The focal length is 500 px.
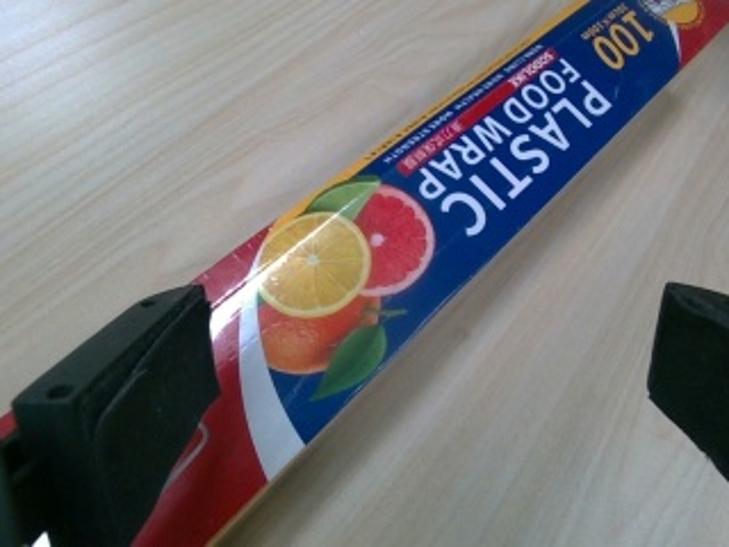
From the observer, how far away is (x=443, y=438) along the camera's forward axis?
17.4cm

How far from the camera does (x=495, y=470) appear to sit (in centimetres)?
17.2

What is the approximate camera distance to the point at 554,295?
0.204 metres

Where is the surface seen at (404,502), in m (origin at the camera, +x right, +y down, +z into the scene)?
(0.013, 0.076, 0.163)

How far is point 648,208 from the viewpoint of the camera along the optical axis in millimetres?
230

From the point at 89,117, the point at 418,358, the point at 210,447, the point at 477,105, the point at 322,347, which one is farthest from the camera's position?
the point at 89,117

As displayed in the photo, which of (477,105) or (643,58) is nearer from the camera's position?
(477,105)

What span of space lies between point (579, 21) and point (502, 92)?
56mm

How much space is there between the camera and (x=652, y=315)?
206 millimetres

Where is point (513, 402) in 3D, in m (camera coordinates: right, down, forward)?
(0.056, 0.048, 0.183)

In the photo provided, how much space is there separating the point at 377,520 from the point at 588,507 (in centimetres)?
7.6

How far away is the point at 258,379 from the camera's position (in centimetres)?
10.7

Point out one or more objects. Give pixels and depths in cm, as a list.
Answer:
- box (447, 215): 14.3 cm

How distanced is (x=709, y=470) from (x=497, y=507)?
87 millimetres

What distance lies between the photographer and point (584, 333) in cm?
19.8

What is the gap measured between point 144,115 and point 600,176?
0.209 m

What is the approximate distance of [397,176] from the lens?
0.145 m

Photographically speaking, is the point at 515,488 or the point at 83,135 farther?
the point at 83,135
